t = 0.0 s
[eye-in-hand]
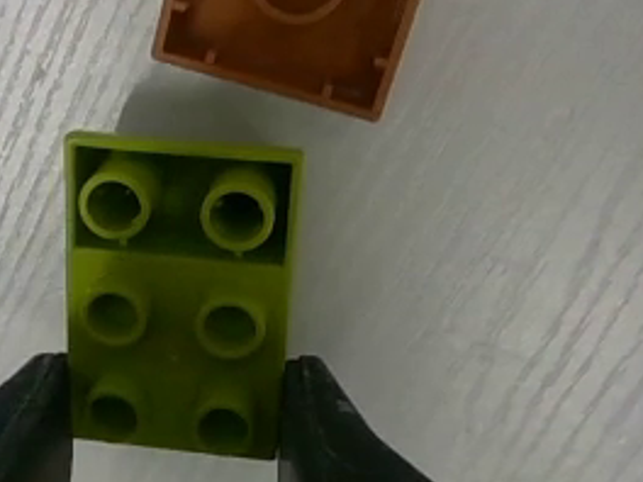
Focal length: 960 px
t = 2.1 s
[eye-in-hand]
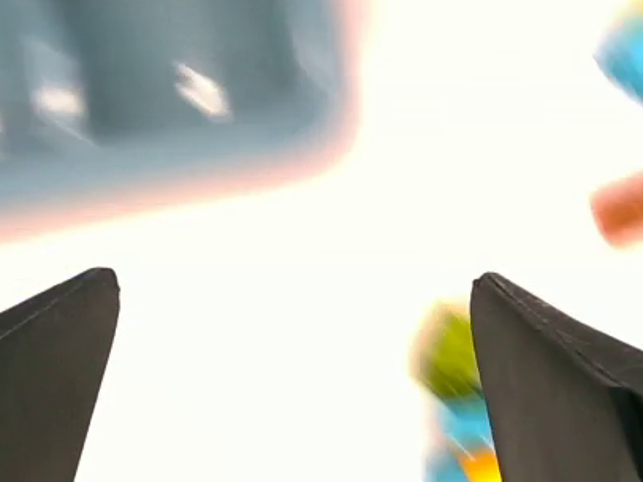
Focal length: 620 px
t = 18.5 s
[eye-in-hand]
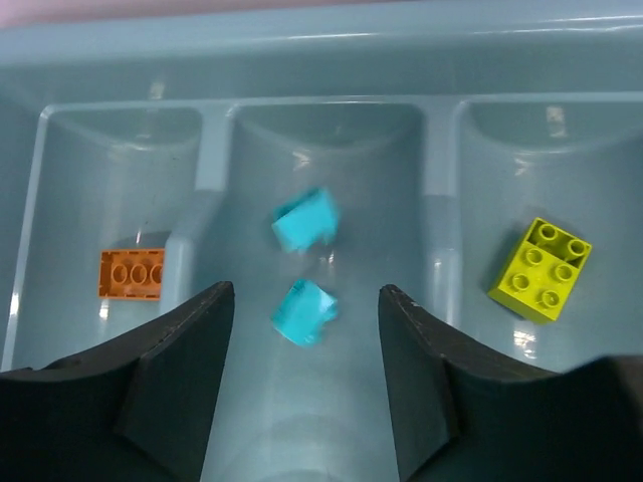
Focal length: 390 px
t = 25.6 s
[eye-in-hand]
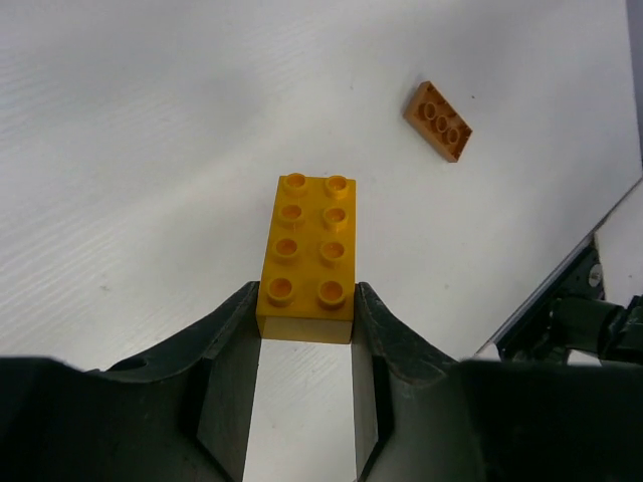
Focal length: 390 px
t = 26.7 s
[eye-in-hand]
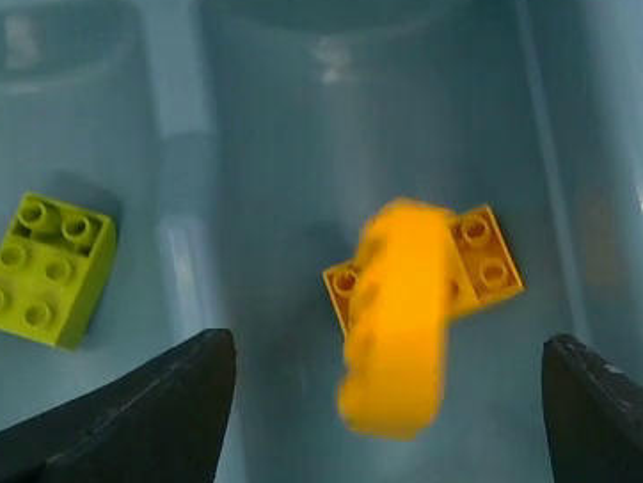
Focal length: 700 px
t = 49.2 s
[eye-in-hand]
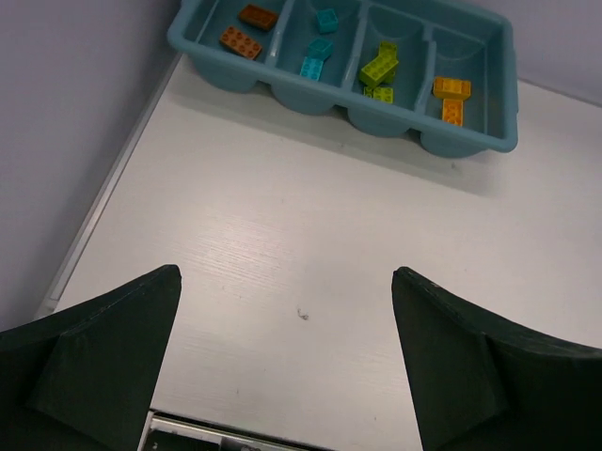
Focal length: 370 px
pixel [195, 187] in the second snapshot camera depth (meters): 0.353
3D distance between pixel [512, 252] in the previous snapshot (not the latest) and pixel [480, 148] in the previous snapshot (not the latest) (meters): 0.040
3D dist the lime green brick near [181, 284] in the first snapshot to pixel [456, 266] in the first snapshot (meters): 0.043
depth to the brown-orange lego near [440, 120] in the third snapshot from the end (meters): 0.313
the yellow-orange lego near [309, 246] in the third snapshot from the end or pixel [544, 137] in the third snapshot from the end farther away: pixel [544, 137] in the third snapshot from the end
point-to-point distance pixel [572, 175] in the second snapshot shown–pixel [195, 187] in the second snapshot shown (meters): 0.219
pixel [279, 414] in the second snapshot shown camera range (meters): 0.367
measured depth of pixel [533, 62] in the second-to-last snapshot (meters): 0.209
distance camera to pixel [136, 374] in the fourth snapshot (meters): 0.065
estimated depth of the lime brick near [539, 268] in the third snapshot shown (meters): 0.202
